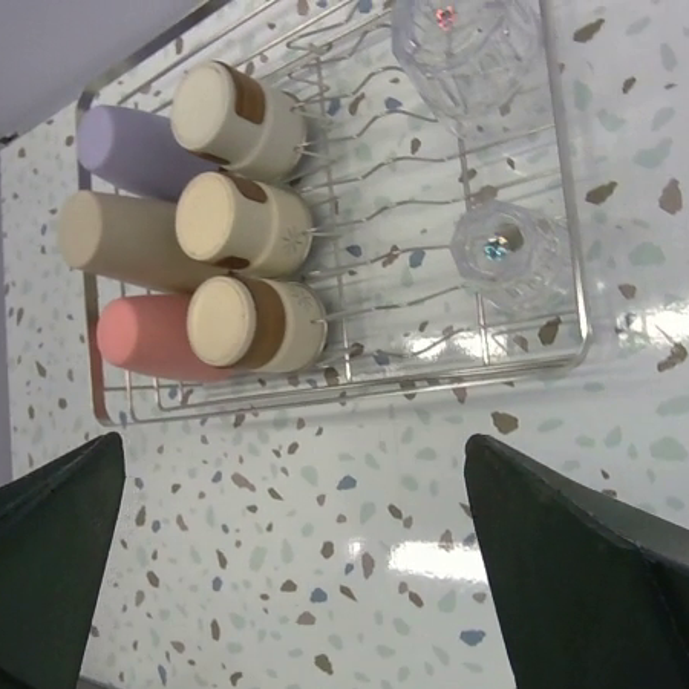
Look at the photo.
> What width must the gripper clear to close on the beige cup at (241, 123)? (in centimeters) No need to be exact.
That'd be about 6 centimeters.
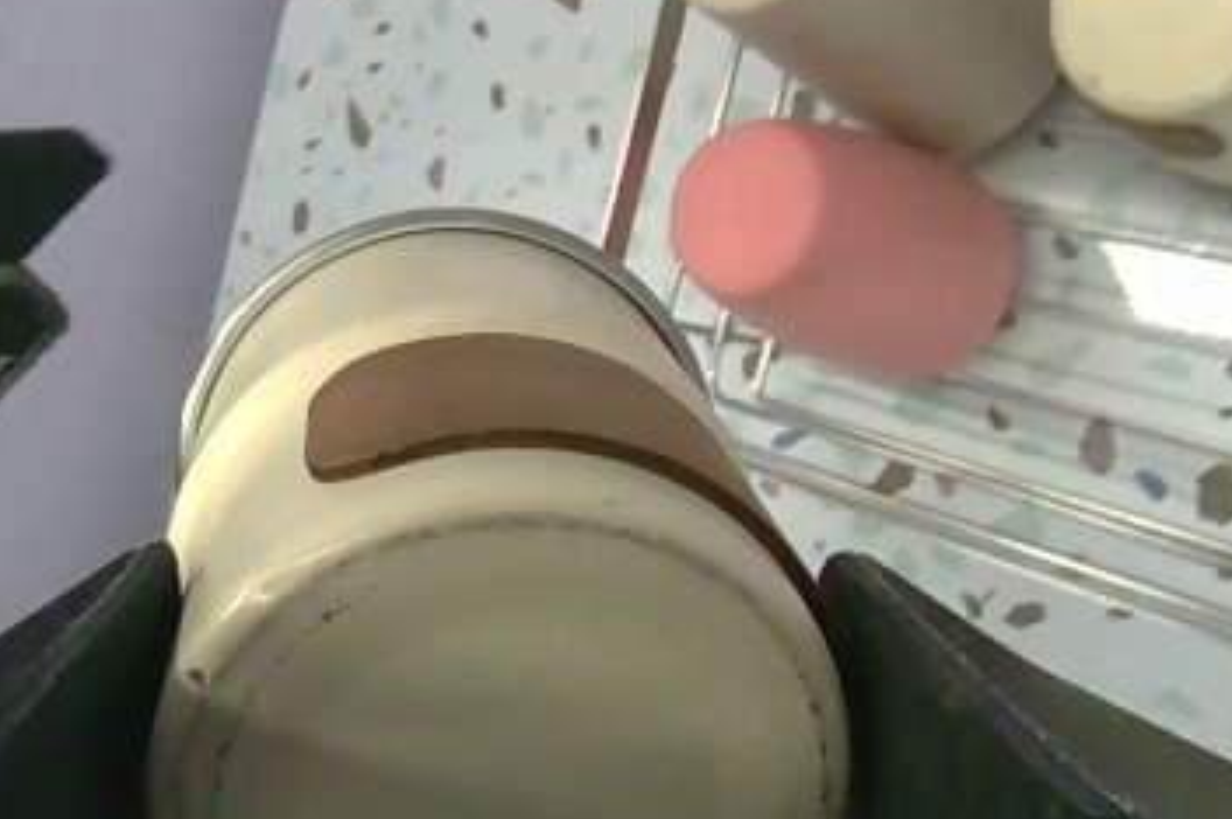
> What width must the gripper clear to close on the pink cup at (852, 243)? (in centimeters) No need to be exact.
That'd be about 7 centimeters.
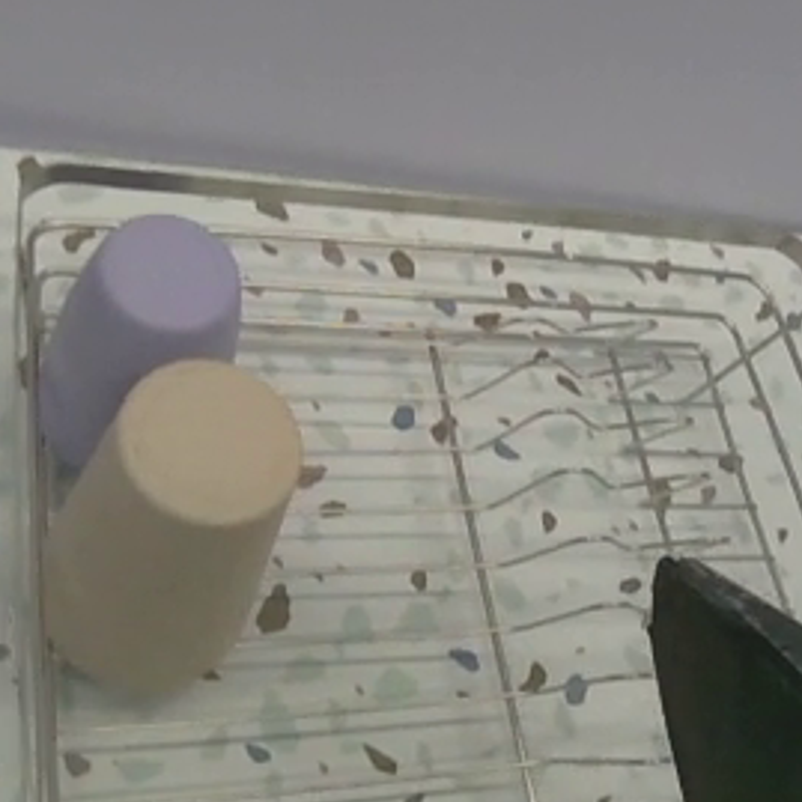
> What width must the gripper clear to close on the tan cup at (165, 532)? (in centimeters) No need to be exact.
That'd be about 7 centimeters.
